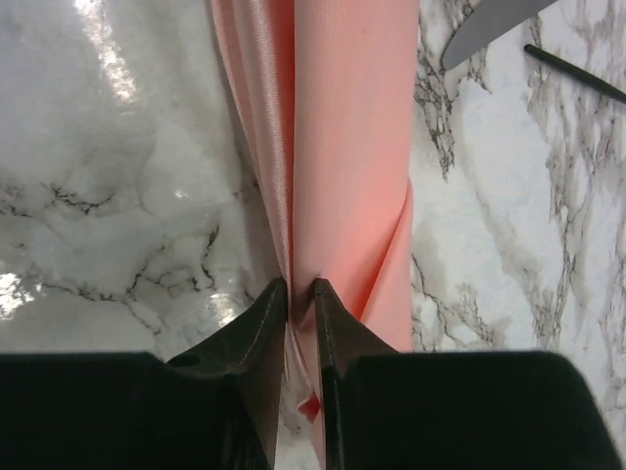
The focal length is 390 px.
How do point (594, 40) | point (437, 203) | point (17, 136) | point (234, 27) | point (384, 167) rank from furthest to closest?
point (594, 40) → point (437, 203) → point (384, 167) → point (234, 27) → point (17, 136)

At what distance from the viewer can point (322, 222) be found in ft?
0.512

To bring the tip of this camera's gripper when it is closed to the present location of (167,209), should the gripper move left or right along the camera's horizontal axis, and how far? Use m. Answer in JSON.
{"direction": "left", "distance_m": 0.051}

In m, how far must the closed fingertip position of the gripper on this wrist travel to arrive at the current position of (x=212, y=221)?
0.045

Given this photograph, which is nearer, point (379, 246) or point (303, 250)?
point (303, 250)

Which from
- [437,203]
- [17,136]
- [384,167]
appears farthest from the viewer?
[437,203]

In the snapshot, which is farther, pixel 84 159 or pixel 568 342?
pixel 568 342

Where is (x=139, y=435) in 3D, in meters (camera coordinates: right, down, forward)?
(-0.016, 0.018, 0.035)

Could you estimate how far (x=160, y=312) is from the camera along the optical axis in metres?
0.155

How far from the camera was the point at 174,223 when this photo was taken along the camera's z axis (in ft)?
0.495

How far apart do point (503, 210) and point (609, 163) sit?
136 mm

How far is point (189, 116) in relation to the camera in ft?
0.475

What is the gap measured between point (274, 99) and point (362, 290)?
9.4 centimetres

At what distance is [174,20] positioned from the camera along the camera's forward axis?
13.5 cm

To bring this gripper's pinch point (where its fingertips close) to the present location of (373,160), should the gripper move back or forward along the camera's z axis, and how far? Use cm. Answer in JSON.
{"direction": "forward", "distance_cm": 2.3}

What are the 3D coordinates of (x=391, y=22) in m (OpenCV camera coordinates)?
(0.033, -0.093, 0.165)

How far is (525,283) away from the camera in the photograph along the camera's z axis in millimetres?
285

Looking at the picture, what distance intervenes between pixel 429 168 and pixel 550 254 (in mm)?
152

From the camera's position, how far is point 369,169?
171mm

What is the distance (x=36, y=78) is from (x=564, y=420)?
0.508 feet

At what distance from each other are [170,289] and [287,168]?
0.222ft

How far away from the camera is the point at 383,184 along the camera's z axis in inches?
7.15

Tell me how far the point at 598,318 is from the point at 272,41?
392 mm

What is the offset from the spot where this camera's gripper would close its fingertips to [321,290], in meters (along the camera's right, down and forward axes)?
(0.008, -0.002, -0.020)

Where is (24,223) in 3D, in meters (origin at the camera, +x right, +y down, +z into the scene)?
(-0.097, -0.004, 0.127)

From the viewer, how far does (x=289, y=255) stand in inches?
6.13

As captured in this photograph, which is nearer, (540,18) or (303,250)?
(303,250)
